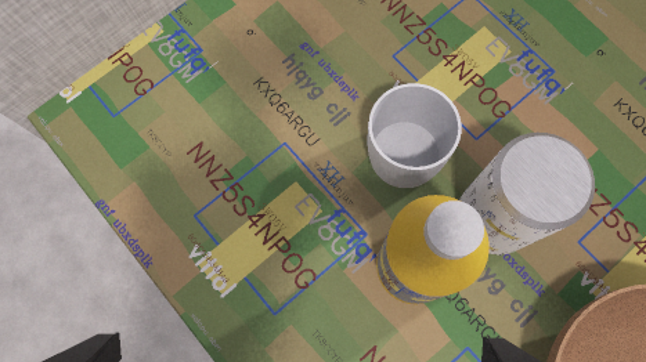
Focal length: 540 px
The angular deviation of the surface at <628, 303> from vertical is 27°.
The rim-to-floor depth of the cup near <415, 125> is 66 mm.
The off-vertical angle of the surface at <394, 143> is 90°.
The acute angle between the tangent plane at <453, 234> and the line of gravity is 90°.
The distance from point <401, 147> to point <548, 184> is 158 mm.
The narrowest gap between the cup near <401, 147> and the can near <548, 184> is 26 mm.
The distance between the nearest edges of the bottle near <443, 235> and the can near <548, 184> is 17 mm.
